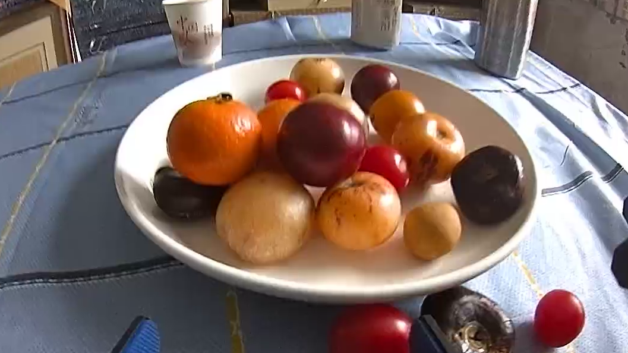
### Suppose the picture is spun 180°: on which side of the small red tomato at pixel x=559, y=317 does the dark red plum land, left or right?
right

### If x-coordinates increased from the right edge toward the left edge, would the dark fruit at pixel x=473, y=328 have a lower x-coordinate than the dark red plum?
yes

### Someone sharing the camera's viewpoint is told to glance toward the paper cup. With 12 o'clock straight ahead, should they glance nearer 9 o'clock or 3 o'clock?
9 o'clock

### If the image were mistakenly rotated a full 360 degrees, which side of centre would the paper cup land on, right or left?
left

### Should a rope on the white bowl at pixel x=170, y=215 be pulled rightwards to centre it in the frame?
yes

